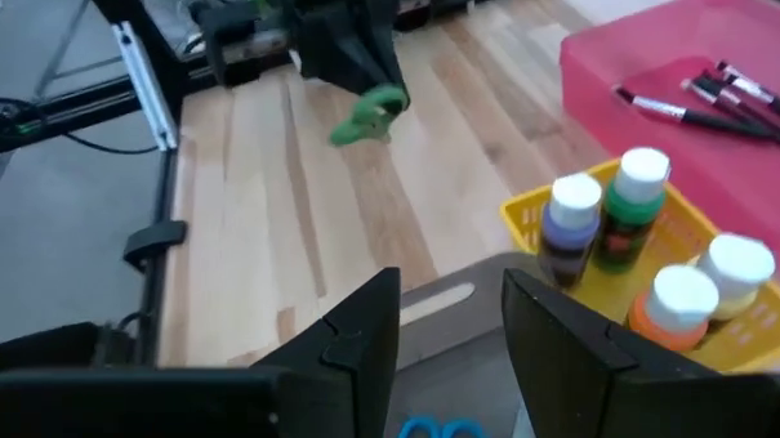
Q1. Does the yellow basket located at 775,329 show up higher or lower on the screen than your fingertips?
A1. Lower.

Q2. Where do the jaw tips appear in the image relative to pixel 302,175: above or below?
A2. Below.

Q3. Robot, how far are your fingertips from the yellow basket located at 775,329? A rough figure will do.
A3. 9 in.

